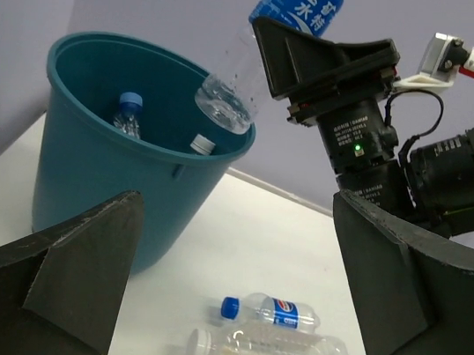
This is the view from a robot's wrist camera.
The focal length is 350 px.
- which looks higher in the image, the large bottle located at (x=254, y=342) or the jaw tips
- The jaw tips
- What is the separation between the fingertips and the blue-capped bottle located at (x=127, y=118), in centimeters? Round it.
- Approx. 37 centimeters
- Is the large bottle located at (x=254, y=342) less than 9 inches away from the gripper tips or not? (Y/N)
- N
